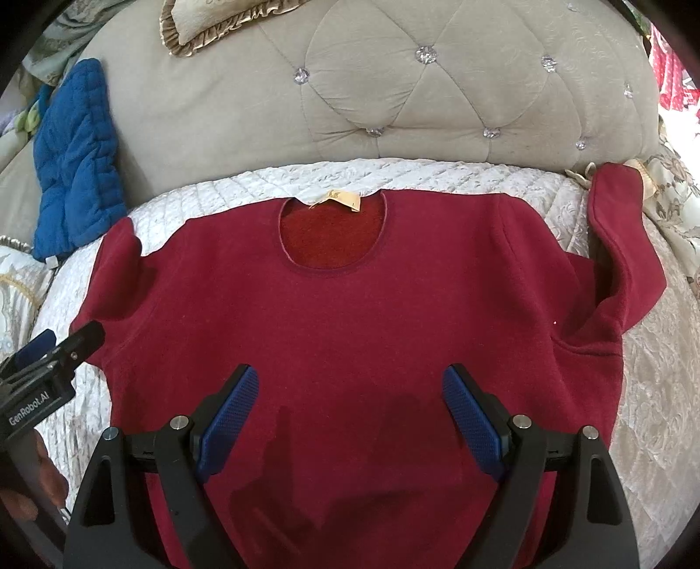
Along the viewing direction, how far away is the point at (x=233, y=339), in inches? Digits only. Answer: 6.7
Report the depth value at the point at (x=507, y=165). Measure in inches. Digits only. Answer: 11.6
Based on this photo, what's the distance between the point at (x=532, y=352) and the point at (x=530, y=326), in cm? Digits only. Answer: 1.6
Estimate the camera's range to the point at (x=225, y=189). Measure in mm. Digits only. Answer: 339
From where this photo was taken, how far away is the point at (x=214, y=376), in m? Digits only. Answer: 0.154
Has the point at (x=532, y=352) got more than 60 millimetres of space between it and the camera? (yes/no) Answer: Yes.
